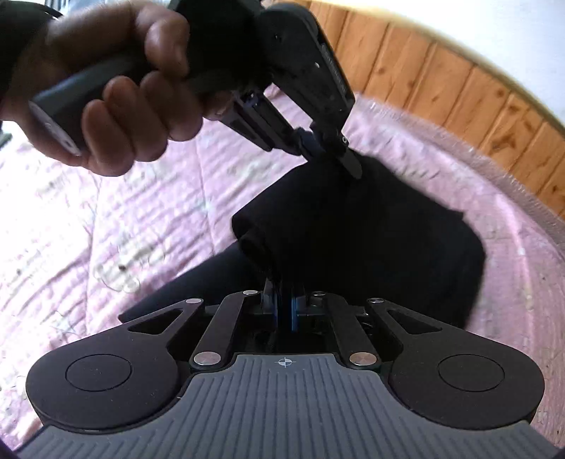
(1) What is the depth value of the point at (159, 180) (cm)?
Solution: 27.6 centimetres, roughly.
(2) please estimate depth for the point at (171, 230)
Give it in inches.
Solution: Maybe 9.4 inches.
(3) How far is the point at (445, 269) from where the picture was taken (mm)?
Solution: 254 millimetres or so.
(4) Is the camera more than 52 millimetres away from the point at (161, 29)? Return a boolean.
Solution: true
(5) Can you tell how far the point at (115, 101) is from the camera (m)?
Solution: About 0.088 metres from the camera.
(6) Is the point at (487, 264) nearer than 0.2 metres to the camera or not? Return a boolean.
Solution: false
